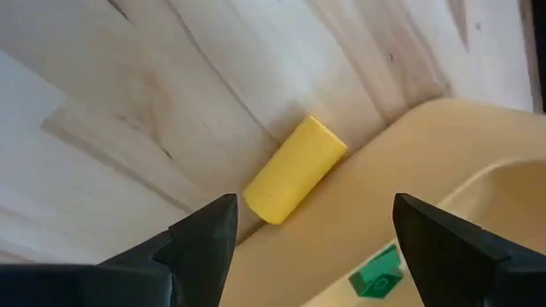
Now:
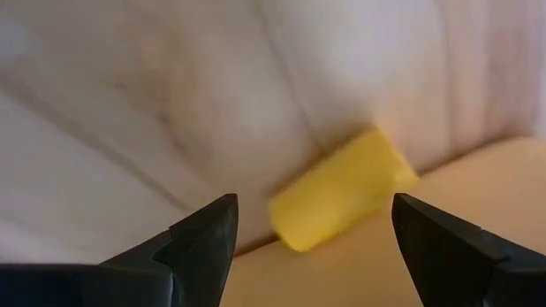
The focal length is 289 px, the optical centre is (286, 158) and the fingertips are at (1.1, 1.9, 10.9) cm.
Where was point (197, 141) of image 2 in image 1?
[180, 149]
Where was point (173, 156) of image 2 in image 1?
[165, 164]
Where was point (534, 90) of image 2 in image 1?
[435, 67]
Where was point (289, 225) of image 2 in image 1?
[263, 204]
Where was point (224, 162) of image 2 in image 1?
[204, 162]
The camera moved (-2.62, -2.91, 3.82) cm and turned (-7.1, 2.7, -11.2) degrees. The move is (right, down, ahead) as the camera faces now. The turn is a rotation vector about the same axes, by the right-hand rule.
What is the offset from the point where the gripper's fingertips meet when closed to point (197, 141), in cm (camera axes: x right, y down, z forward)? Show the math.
Same point in image 1: (180, 149)
Lens distortion: small
Without the rotation = (180, 149) rotated by (7.1, -2.7, 11.2) degrees = (170, 90)
Parallax in y = 90 - 141 = -51 px
Pixels from centre = 90 - 158 = -68 px
Depth = (focal length · move down - pixels from centre · move ahead) / parallax = (289 · (-2.91) - (-68) · 3.82) / (-51) = (-840.99 - (-259.76)) / (-51) = -581.23 / (-51) = 11.4 cm
Right of the camera = (x - centre x) · depth / focal length = (197 - 286) · 11.4 / 289 = -3.5 cm
Down from the camera = (y - centre y) · depth / focal length = (141 - 158) · 11.4 / 289 = -0.7 cm
From the fingertips = (right, down, depth) - fingertips = (-3.5, -0.7, 11.4) - (1.1, 1.9, 10.9) = (-4.6, -2.6, 0.5) cm
If I closed now, would that point be between the fingertips? no
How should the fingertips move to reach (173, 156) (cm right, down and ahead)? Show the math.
Same point in image 1: (165, 164)
Lens distortion: small
Without the rotation = (165, 164) rotated by (7.1, -2.7, 11.2) degrees = (152, 102)
Parallax in y = 102 - 156 = -54 px
Pixels from centre = 102 - 158 = -56 px
Depth = (focal length · move down - pixels from centre · move ahead) / parallax = (289 · (-2.91) - (-56) · 3.82) / (-54) = (-840.99 - (-213.92)) / (-54) = -627.07 / (-54) = 11.6 cm
Right of the camera = (x - centre x) · depth / focal length = (173 - 286) · 11.6 / 289 = -4.5 cm
Down from the camera = (y - centre y) · depth / focal length = (156 - 158) · 11.6 / 289 = -0.1 cm
From the fingertips = (right, down, depth) - fingertips = (-4.5, -0.1, 11.6) - (1.1, 1.9, 10.9) = (-5.6, -2.0, 0.7) cm
If I closed now, would that point be between the fingertips? no
